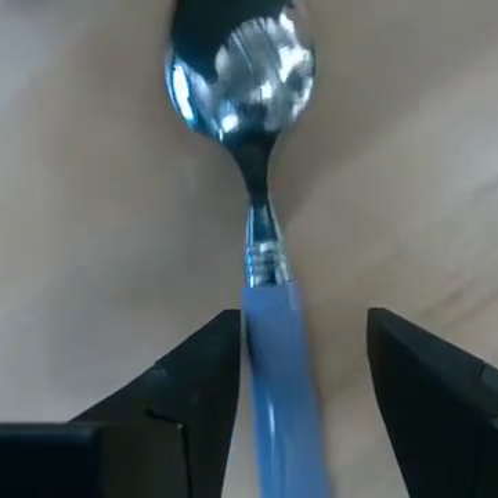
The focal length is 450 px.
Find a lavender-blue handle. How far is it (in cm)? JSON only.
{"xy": [293, 475], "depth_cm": 11.0}
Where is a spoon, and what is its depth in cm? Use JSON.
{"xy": [241, 50], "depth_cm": 9.9}
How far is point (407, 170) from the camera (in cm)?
11.0
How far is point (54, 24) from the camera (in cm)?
11.3
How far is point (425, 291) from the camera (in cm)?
11.1
